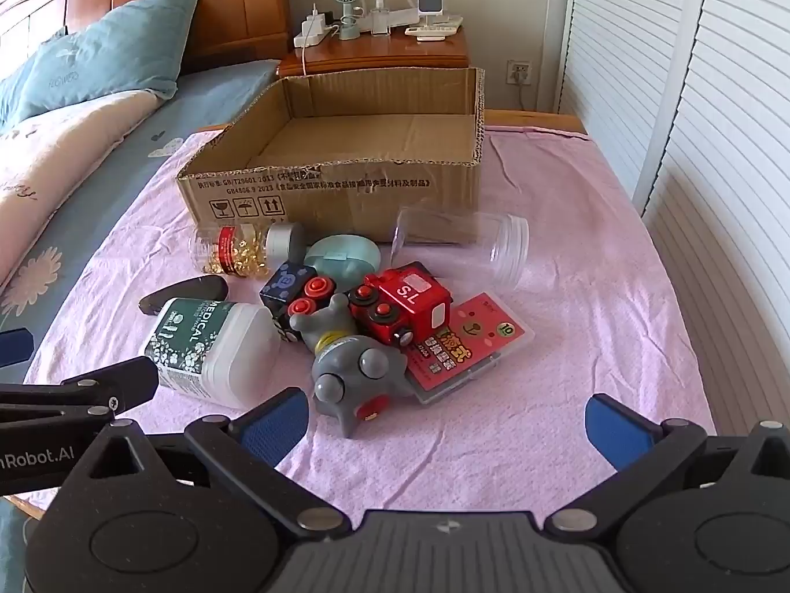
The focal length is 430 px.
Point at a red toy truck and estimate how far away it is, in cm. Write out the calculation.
Pixel: (399, 306)
Endpoints: (370, 274), (431, 334)
Size in the image = √((431 − 370)² + (334 − 274)²) = 86 px
Actual size ≈ 5.5 cm
Distance from the camera = focal length × actual size ÷ size in the image = 430 × 5.5 ÷ 86 = 27.5 cm
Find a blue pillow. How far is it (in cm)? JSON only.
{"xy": [136, 45], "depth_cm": 74.1}
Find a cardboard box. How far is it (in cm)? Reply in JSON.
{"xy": [377, 136], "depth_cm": 45.3}
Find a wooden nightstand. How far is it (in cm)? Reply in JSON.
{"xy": [397, 50], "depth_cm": 93.2}
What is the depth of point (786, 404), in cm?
35.1
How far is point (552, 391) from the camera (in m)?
0.258
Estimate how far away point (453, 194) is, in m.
0.303
